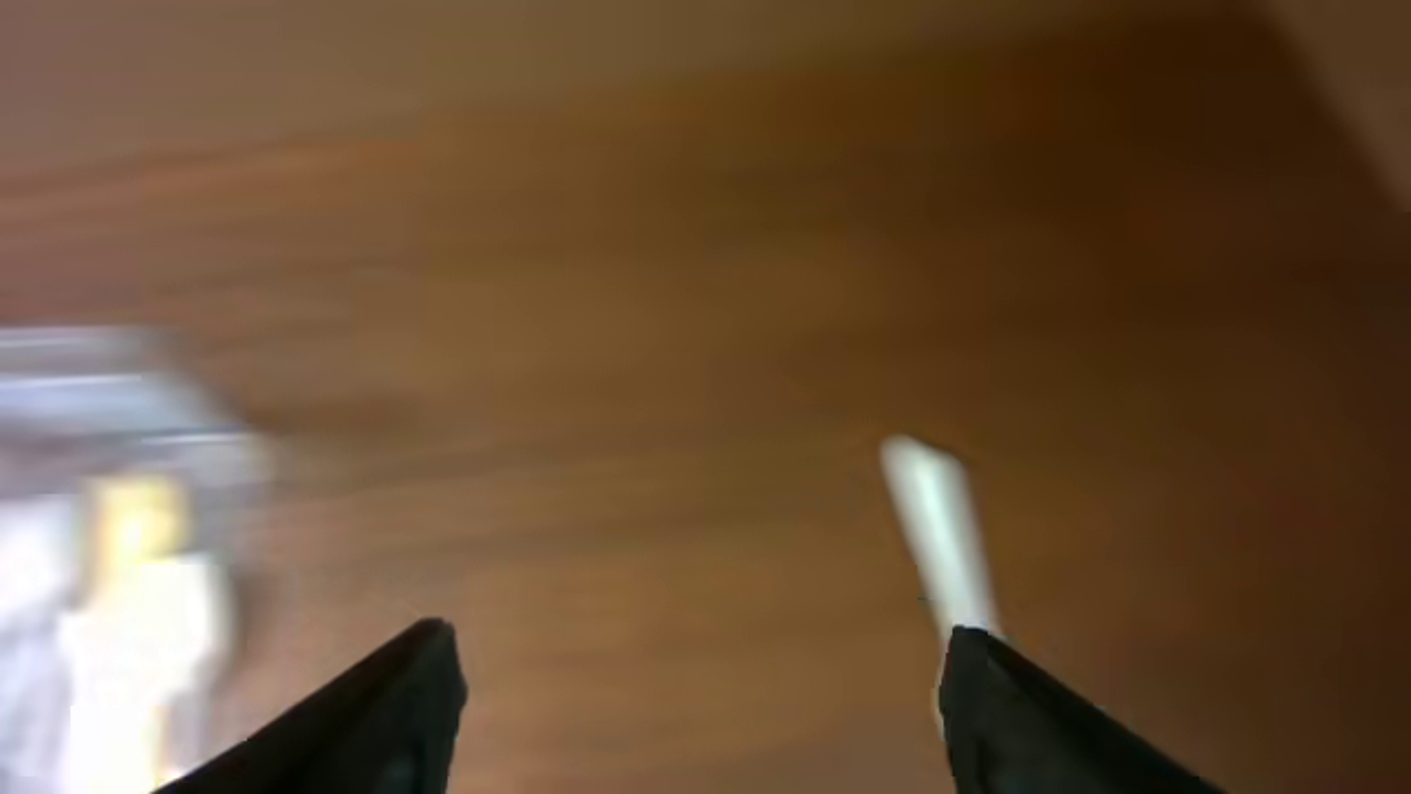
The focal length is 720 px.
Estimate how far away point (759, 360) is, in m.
0.386
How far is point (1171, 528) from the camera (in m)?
0.352
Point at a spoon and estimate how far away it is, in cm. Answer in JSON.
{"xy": [938, 530], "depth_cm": 35.1}
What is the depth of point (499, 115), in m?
0.449
